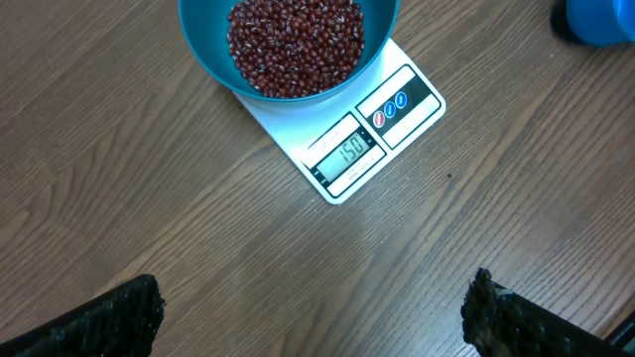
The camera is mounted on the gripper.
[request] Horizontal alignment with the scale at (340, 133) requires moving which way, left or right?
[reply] Right
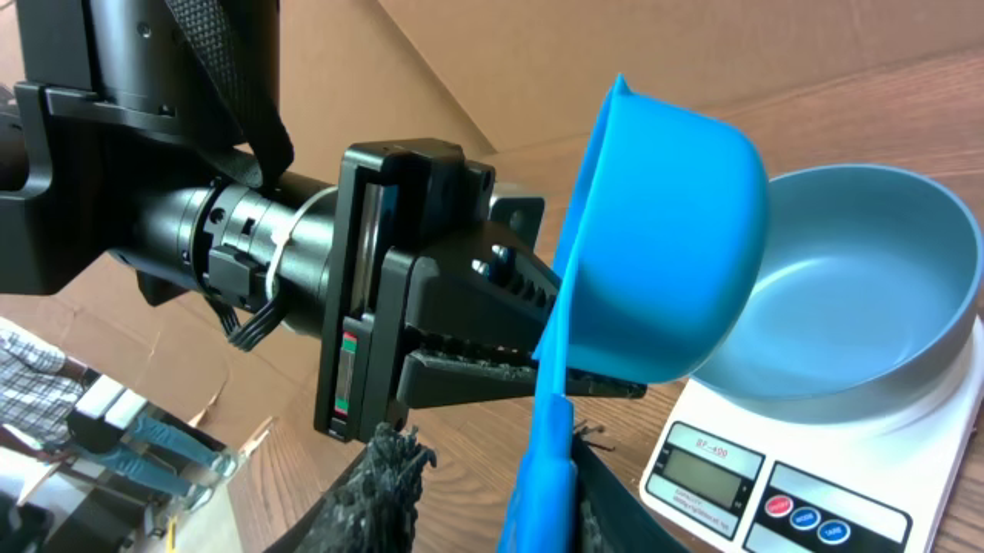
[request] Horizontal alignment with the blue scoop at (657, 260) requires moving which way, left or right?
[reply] Right
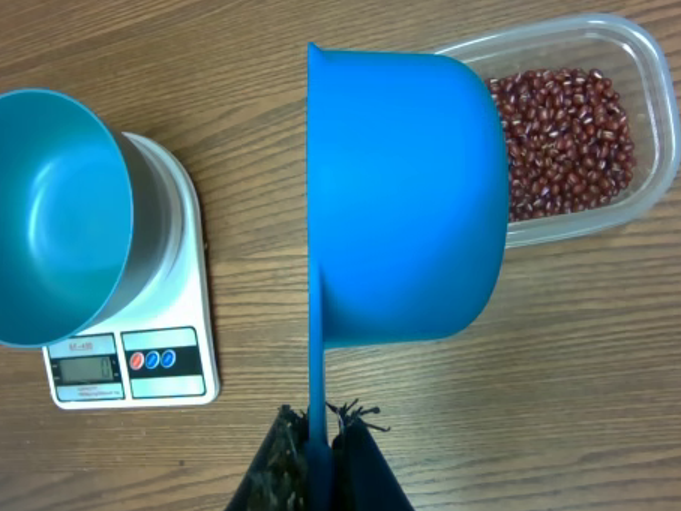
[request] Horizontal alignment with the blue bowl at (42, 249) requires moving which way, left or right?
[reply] Left
